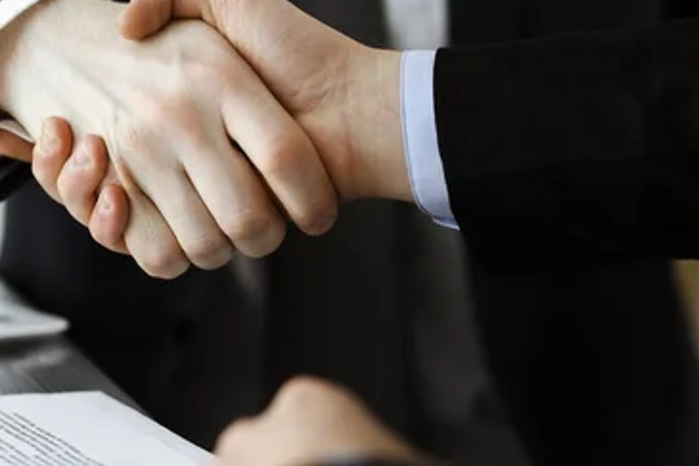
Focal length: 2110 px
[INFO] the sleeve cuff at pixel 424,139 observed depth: 889 mm.
